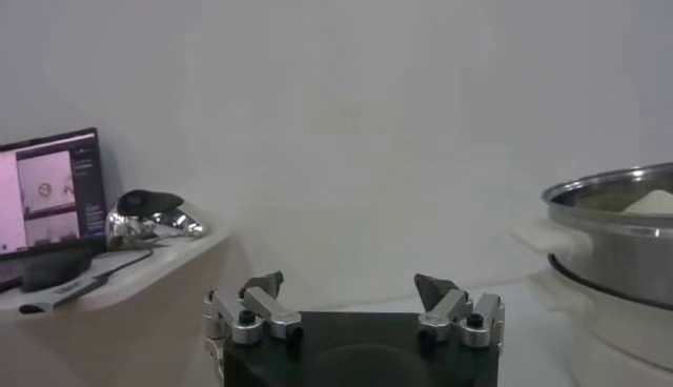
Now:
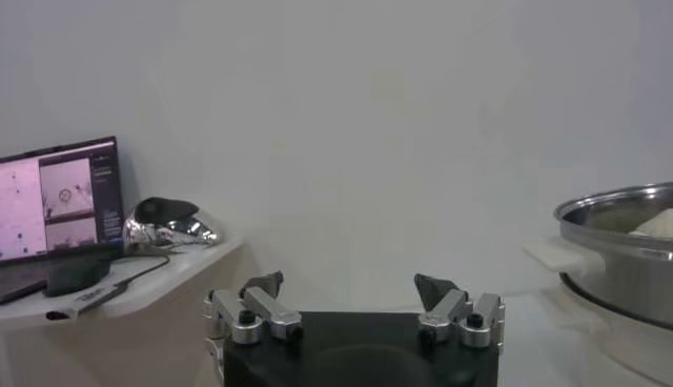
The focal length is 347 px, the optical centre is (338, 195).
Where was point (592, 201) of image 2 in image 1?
[580, 184]
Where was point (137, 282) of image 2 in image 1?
[118, 274]
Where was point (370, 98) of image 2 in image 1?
[357, 85]
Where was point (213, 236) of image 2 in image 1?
[200, 228]
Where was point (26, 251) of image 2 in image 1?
[6, 248]
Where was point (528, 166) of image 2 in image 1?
[516, 153]
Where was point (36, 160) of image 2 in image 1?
[13, 153]
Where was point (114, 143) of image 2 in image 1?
[94, 135]
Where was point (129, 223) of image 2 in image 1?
[112, 217]
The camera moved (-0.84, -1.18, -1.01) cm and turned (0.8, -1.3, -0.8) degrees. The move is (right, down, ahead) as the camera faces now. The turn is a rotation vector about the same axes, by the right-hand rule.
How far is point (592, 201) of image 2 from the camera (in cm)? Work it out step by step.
In image 1: (580, 184)
Lens distortion: small
Corrected for the turn = (580, 184) rotated by (-0.8, 1.3, 0.8) degrees = (592, 192)
Disparity in y = 192 - 201 = -9 px, too small to triangulate
Depth by eye: about 44.5 cm
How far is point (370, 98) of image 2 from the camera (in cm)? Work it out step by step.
In image 1: (357, 85)
Lens distortion: small
Corrected for the turn = (357, 85) rotated by (-0.8, 1.3, 0.8) degrees = (366, 90)
Disparity in y = 90 - 98 = -8 px, too small to triangulate
Depth by eye: about 69.3 cm
